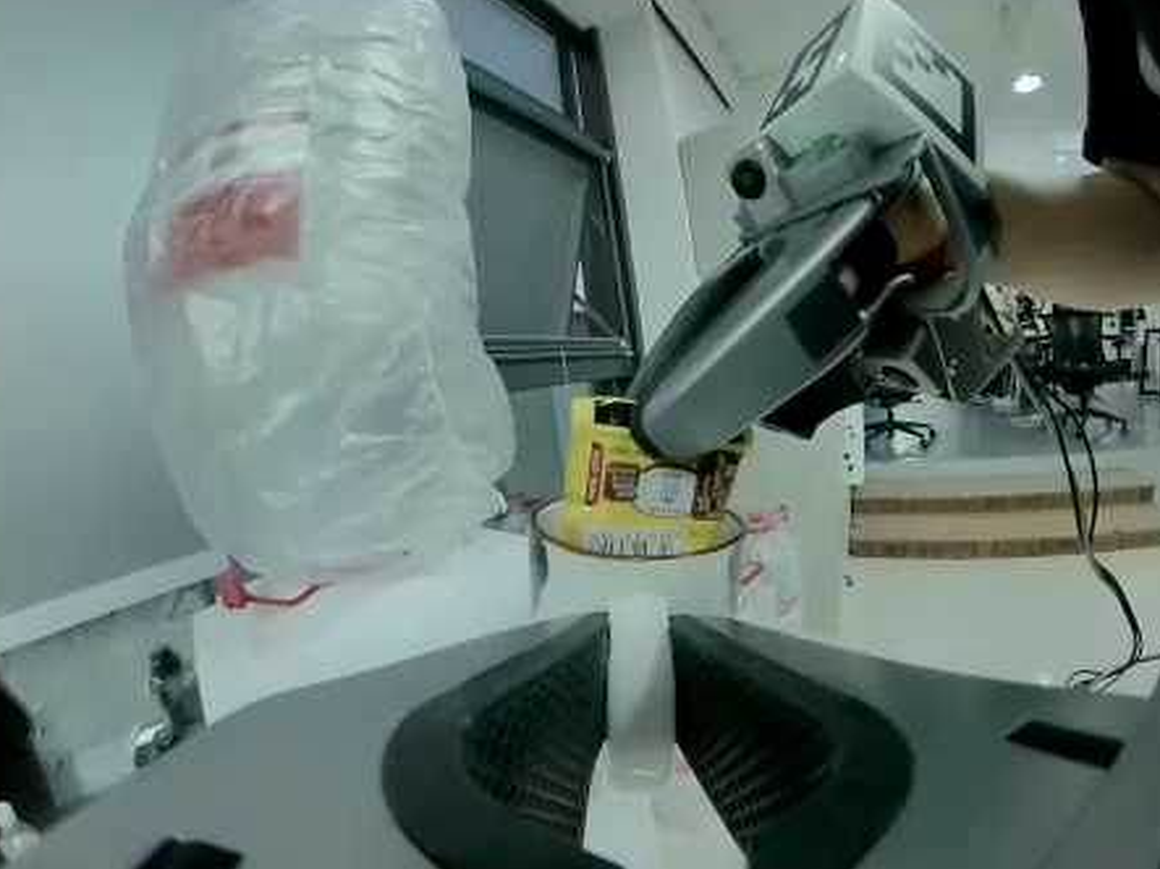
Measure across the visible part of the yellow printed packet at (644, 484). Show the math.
Actual span ≈ 5.6 cm
Edges: (568, 465), (725, 504)
Apparent span = √((725 - 568)² + (504 - 465)²) = 162 px
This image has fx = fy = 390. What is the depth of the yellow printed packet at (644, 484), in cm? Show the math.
Distance = focal length × actual span / apparent span = 390 × 5.6 / 162 = 13.5 cm
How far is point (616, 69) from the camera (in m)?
1.63
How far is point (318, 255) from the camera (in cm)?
18.3
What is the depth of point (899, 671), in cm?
6.3
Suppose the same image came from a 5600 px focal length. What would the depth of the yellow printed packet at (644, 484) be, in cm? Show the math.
Distance = focal length × actual span / apparent span = 5600 × 5.6 / 162 = 193.6 cm
